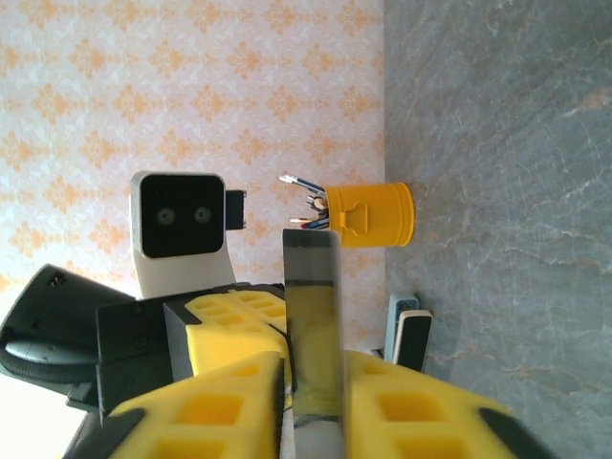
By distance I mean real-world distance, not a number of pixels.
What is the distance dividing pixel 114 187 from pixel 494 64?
0.57m

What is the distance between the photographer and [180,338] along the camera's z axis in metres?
0.14

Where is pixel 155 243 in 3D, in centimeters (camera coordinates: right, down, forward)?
(-7.5, 0.8, 18.1)

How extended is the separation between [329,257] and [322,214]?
1.352 feet

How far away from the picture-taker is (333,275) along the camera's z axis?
0.08 metres

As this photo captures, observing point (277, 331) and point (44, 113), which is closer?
point (277, 331)

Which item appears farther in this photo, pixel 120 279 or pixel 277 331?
pixel 120 279

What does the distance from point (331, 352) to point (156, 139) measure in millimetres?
615

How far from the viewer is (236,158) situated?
2.081 feet

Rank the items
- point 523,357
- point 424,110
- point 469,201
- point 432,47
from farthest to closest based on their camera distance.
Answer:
point 424,110, point 432,47, point 469,201, point 523,357

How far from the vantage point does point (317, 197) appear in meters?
0.51

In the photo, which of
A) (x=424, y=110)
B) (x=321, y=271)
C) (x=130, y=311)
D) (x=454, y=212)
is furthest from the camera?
(x=424, y=110)

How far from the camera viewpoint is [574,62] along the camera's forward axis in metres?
0.24

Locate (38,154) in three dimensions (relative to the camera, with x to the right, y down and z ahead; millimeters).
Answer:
(-432, -115, 590)

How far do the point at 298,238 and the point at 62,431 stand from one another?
0.79m

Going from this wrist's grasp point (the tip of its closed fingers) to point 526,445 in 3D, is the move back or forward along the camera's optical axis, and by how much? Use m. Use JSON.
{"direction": "back", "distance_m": 0.040}

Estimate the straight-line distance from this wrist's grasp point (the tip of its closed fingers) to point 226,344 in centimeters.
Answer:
4.1

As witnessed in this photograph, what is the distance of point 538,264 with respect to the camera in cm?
27.9

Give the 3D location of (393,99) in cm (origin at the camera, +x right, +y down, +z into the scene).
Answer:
(12.3, -18.6, 54.7)

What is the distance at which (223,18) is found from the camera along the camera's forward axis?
0.60m

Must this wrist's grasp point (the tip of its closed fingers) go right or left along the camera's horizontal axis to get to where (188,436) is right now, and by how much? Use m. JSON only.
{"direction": "left", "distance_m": 0.019}

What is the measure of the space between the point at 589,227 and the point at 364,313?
0.49 meters

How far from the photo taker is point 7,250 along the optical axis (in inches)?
23.77

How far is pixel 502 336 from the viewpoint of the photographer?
1.068 feet

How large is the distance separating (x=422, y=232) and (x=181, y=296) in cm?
36.2

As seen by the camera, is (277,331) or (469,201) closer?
(277,331)

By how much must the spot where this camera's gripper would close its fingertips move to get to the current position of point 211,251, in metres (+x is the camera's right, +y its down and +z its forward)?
(-0.052, -0.022, 0.104)
